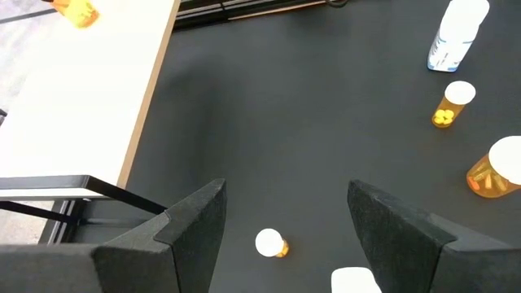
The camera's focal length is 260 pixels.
Input: Going left to right through the image, is the small orange bottle near (84, 15) the first of the white cap near (505, 150) and the small orange bottle near (84, 15) you would count? Return JSON.
Output: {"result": "yes"}
Input: If the white cap near (505, 150) should be pushed toward the small orange bottle near (84, 15), do the fingers go on its left or right side in the camera image? Return JSON.
Output: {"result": "right"}
